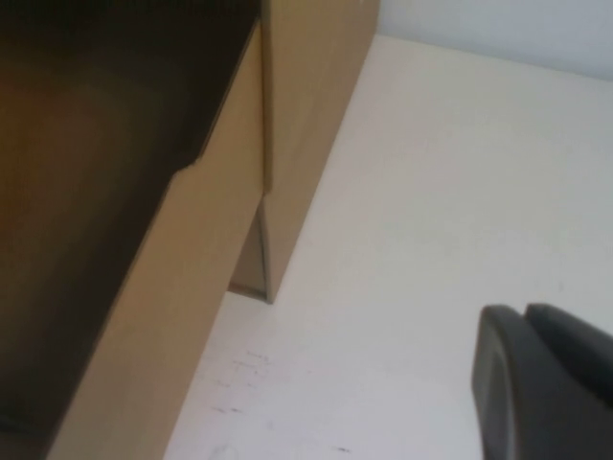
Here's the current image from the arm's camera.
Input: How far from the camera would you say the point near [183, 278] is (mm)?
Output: The camera is 230 mm from the point near [183, 278].
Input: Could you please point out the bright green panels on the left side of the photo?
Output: The panels on the left are actually brown, not bright green.
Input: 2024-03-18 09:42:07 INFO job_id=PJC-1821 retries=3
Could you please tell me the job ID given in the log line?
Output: The job ID is PJC-1821.
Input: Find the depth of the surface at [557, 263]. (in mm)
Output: About 484 mm from the camera.
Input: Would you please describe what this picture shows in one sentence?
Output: Brown panels with a dark, shadowed area beside them stand at the left of a whitish surface with a few dark smudges, and a dark, rounded shape, probably part of the gripper, is at the lower right.
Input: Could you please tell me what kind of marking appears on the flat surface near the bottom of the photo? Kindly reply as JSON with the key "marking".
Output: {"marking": "dark smudges or scuffs"}
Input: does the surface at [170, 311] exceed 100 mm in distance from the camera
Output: Yes.
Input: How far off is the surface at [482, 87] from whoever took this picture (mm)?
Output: Estimated at 602 mm.
